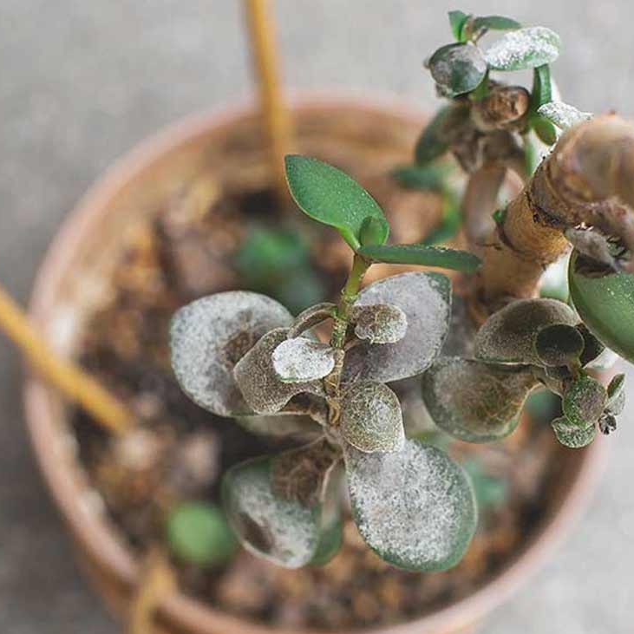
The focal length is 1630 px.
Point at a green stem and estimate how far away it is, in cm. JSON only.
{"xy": [341, 331], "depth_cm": 28.2}
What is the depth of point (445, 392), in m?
0.312
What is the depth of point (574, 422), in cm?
27.8
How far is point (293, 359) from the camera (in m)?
0.282
